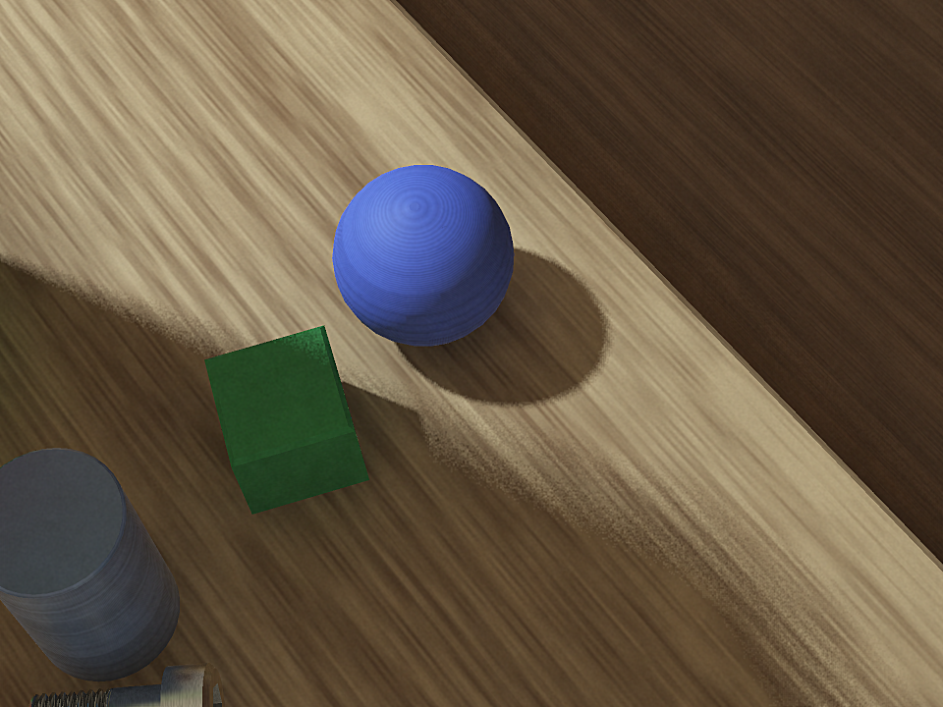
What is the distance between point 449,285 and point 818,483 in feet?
0.294

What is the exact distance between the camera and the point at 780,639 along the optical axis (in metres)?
0.386

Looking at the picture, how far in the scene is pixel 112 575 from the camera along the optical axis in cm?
35.7

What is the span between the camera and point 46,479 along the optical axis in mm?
361

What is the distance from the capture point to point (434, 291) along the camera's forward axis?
39.5 centimetres

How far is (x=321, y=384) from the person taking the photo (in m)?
0.392

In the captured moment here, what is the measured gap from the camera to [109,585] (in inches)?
14.09

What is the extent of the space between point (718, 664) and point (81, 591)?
12.9cm

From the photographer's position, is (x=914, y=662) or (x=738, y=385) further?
(x=738, y=385)

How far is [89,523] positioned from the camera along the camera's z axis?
356 millimetres

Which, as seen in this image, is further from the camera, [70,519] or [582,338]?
[582,338]

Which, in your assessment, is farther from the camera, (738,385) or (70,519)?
(738,385)

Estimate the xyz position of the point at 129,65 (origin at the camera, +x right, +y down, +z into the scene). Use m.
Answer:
(-0.085, -0.072, 0.469)

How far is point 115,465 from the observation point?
41.7cm

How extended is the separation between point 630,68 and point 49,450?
70.2 cm

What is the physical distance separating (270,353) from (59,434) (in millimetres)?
59

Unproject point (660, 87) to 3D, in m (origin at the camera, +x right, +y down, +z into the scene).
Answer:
(0.101, -0.142, 1.004)
